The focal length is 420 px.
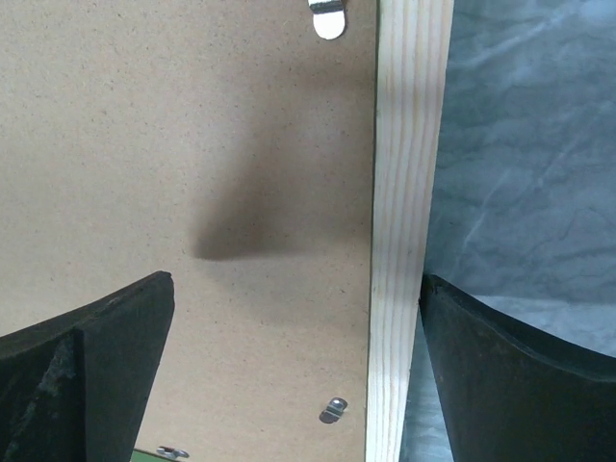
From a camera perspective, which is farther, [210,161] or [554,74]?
[210,161]

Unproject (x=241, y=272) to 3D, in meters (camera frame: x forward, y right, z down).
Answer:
(0.169, -0.027, 0.017)

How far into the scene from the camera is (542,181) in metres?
0.119

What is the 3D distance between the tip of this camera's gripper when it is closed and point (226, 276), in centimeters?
3.7

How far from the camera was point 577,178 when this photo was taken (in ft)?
0.381

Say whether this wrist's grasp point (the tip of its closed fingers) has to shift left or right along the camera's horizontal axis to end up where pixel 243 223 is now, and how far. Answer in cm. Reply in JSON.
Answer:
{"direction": "left", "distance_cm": 1.9}

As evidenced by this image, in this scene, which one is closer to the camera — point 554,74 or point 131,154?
point 554,74

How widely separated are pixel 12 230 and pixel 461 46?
20.2 cm

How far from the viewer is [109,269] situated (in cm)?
19.0

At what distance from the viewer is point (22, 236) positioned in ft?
0.634

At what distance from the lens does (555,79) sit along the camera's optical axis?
0.104m

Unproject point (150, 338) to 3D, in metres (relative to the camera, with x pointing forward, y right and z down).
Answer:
(0.128, -0.048, 0.033)

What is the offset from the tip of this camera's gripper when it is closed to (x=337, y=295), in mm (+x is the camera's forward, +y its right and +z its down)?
(12, 16, 7)

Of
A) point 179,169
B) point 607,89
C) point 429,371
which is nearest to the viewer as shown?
point 607,89

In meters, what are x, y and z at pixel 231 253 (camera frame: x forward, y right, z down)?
(0.165, -0.030, 0.009)

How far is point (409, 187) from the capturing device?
0.404 feet

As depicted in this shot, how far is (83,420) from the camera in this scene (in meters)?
0.091

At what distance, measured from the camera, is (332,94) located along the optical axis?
0.397ft

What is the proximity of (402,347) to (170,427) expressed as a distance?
171 mm

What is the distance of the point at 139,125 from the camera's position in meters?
0.145

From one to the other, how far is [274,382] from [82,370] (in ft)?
0.403

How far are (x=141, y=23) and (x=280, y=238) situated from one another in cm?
8.2

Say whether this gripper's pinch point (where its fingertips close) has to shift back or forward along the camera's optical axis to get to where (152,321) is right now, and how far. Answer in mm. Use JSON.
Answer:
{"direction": "back", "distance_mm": 19}

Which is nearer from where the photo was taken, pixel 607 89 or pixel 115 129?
pixel 607 89

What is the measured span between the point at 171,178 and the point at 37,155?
0.060m

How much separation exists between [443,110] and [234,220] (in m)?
0.082

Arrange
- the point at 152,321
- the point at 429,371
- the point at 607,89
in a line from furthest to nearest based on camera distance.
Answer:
1. the point at 429,371
2. the point at 152,321
3. the point at 607,89
